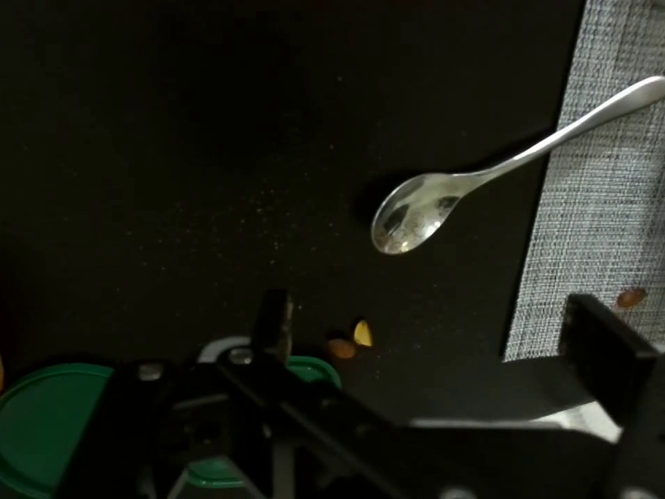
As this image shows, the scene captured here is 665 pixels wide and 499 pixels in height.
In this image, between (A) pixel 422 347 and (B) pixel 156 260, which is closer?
(B) pixel 156 260

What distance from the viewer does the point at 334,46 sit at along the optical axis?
0.721 feet

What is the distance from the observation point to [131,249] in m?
0.236

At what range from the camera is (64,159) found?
213 millimetres

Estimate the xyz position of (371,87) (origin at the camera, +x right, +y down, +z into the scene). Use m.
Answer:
(0.018, -0.073, 0.230)

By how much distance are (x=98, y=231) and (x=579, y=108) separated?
0.240 meters

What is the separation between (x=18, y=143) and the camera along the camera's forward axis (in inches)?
8.15

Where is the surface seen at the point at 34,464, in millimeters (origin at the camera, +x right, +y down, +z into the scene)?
(-158, 114, 266)

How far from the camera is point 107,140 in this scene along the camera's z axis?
0.214 m

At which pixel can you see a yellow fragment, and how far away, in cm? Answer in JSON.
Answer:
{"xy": [362, 333], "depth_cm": 28.0}

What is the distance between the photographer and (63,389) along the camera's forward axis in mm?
254

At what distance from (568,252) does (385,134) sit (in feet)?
0.438

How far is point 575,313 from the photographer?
0.152 m

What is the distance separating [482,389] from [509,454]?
24.7cm

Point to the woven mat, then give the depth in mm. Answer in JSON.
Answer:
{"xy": [600, 229], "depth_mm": 291}

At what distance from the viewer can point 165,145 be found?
22.1 centimetres

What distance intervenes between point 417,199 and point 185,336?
136mm

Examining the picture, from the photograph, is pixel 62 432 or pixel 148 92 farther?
pixel 62 432

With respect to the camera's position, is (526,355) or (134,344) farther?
(526,355)
